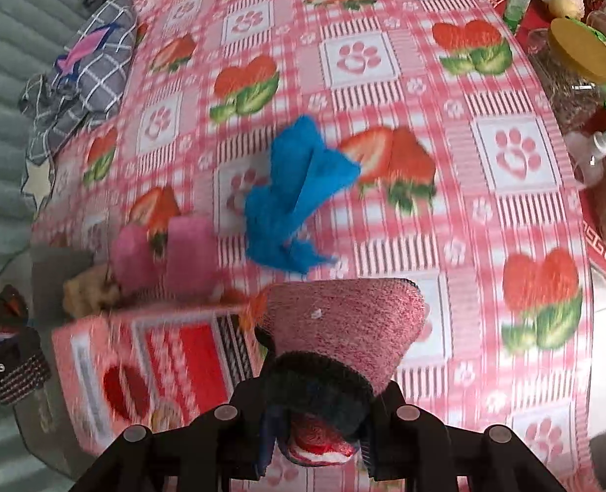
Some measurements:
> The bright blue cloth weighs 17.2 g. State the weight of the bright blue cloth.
17.2 g
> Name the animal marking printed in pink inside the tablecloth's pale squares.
paw prints
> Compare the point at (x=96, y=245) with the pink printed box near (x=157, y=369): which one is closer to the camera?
pink printed box near (x=157, y=369)
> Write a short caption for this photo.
Gripper holding a knitted item above a tablecloth
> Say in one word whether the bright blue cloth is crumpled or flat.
Crumpled
